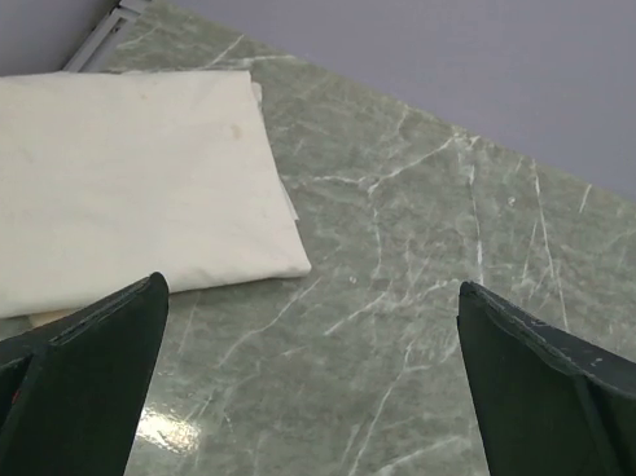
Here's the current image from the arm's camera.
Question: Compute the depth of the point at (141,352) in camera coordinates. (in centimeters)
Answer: ~13.2 centimeters

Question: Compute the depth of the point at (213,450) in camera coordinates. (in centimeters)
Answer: ~40.3 centimeters

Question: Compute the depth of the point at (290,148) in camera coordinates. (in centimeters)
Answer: ~56.7 centimeters

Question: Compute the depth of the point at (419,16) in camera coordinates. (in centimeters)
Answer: ~56.2 centimeters

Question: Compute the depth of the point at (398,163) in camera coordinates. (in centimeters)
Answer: ~60.2 centimeters

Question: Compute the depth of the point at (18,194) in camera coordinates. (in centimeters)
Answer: ~39.4 centimeters

